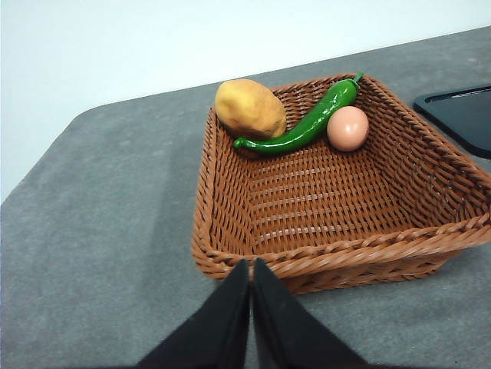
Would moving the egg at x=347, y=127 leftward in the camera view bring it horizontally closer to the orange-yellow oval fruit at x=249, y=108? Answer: Yes
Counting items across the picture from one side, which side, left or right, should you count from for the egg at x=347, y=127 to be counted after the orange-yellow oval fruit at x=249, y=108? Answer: Left
